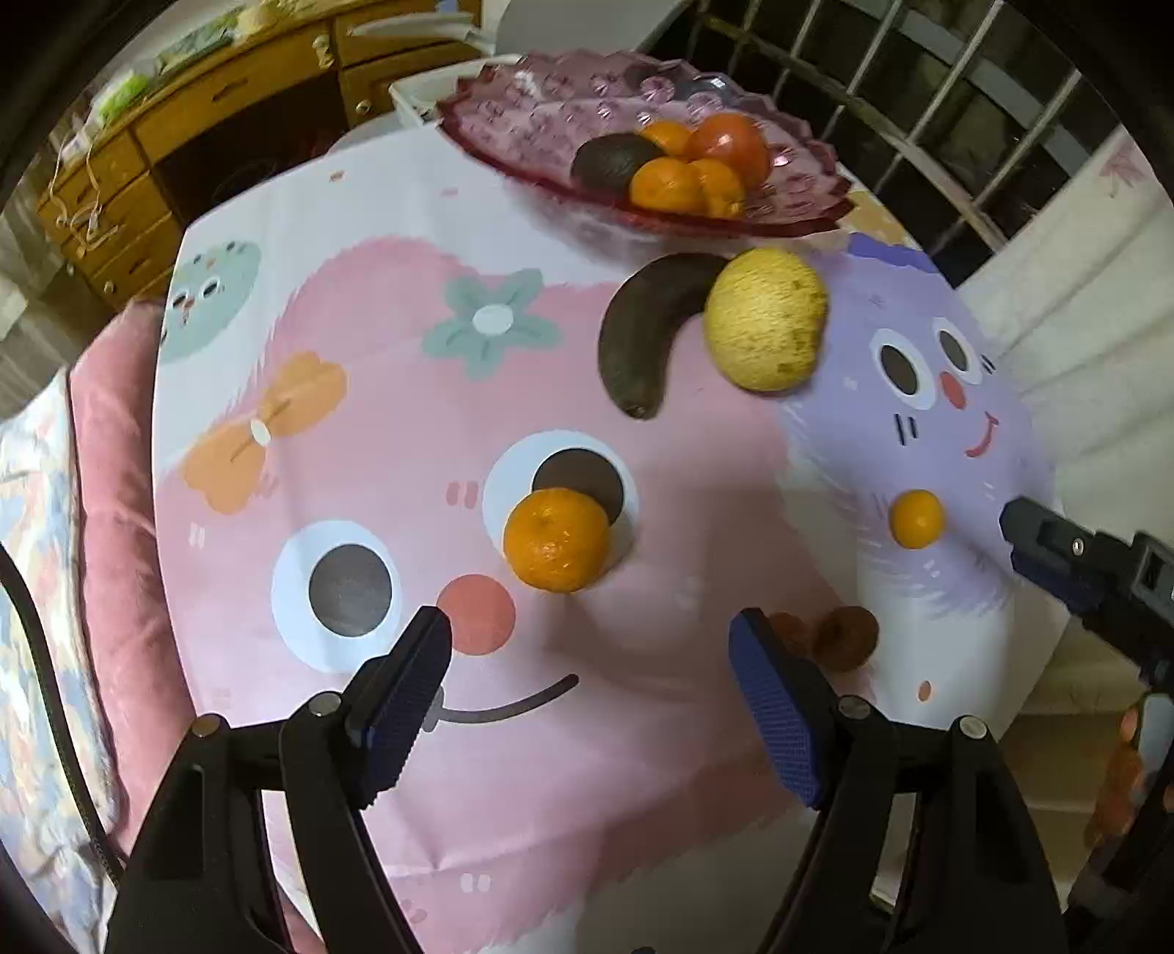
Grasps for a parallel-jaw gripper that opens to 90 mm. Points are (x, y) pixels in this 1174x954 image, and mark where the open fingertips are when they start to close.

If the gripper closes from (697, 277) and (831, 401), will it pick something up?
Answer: No

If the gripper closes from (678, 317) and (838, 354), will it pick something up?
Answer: Yes

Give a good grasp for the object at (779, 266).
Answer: [[679, 310], [836, 354]]

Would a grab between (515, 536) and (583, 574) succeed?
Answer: No

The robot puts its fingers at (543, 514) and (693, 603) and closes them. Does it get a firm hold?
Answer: No

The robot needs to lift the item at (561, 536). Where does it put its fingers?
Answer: [[482, 527], [627, 567]]

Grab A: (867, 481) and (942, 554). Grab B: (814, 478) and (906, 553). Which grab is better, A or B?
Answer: A

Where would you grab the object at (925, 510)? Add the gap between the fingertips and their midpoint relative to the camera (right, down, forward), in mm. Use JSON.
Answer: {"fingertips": [[892, 478], [918, 569]], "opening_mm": 55, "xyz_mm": [183, 14, 211]}

